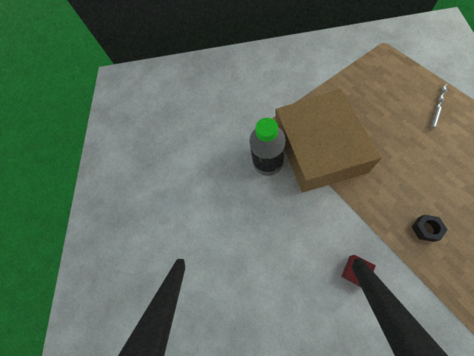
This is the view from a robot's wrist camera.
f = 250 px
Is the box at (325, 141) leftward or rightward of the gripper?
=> right
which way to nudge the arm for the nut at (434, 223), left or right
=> right
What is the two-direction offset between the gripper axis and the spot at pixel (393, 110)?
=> 0.251 meters right, 0.006 meters up
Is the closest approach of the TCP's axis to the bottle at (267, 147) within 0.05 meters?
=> yes
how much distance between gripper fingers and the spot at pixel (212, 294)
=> ~0.255 meters
